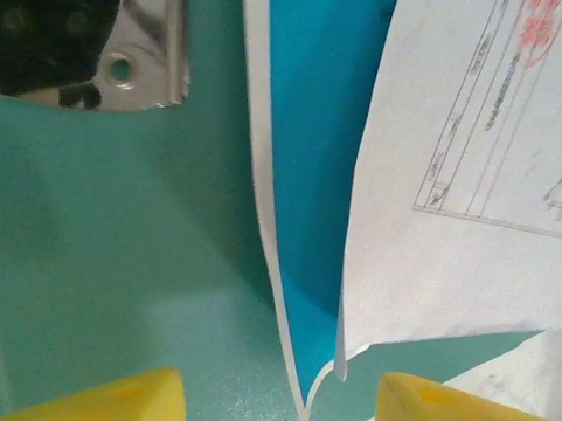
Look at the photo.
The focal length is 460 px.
Input: Would the fingers be to the left of the dark teal folder at (57, 266) in this picture?
Output: no
Input: Should the gripper move up or down in the image if it needs to get away from the dark teal folder at (57, 266)?
Output: down
